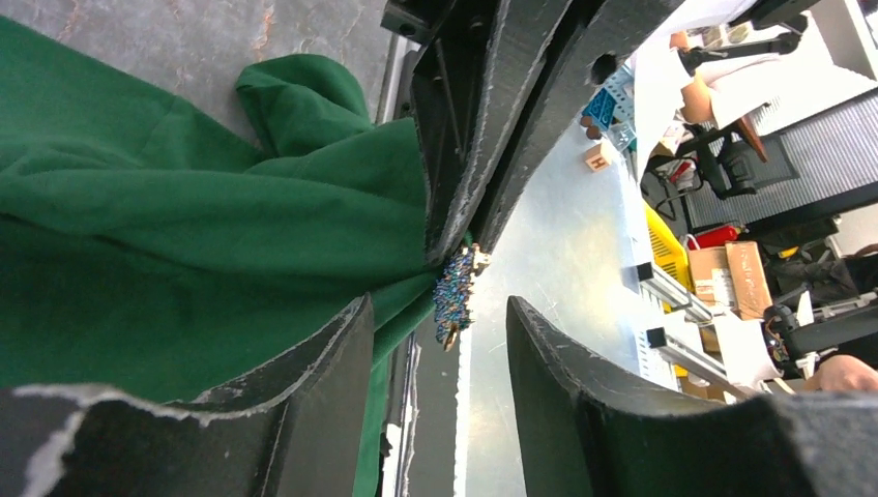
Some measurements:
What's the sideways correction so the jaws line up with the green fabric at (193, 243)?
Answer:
0.118 m left
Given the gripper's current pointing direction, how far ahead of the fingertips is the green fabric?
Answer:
0.057 m
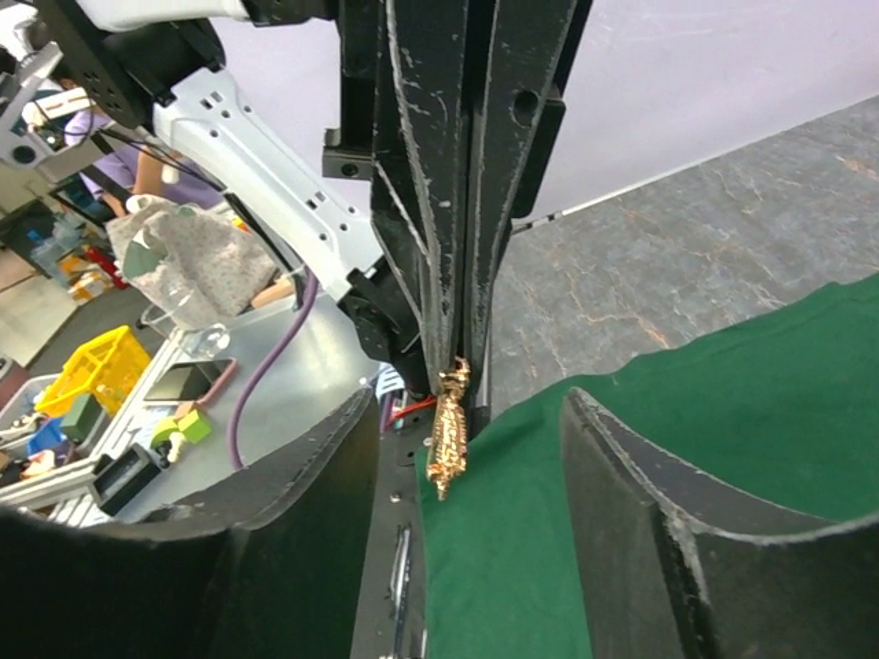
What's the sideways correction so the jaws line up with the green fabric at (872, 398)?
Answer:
0.254 m right
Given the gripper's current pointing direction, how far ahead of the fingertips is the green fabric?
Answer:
0.122 m
